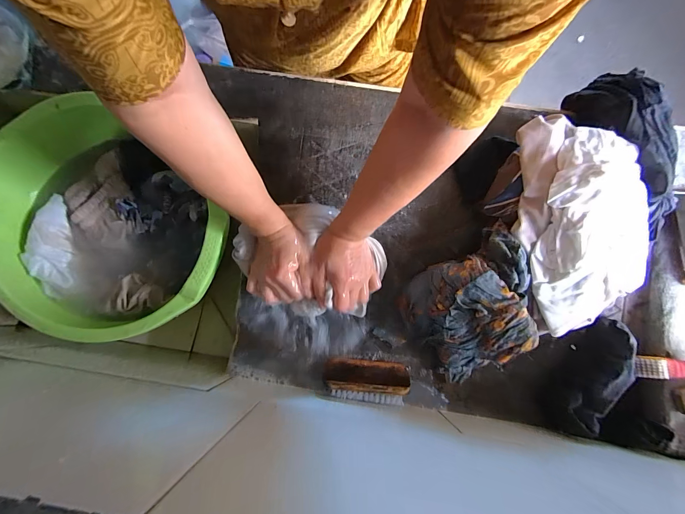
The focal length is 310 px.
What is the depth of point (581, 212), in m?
0.374
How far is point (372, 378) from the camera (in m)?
0.442
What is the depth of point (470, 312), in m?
0.402
